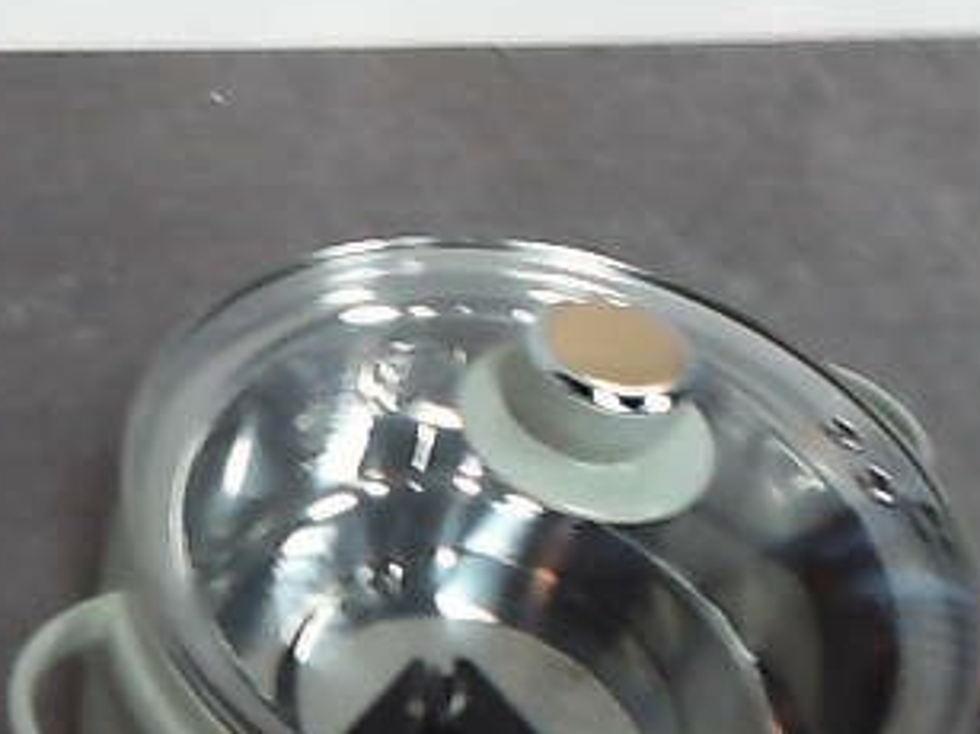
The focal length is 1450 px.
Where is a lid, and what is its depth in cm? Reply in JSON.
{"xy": [518, 461], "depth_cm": 35.5}
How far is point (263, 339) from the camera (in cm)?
43.1
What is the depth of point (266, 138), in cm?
76.0
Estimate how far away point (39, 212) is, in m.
0.67
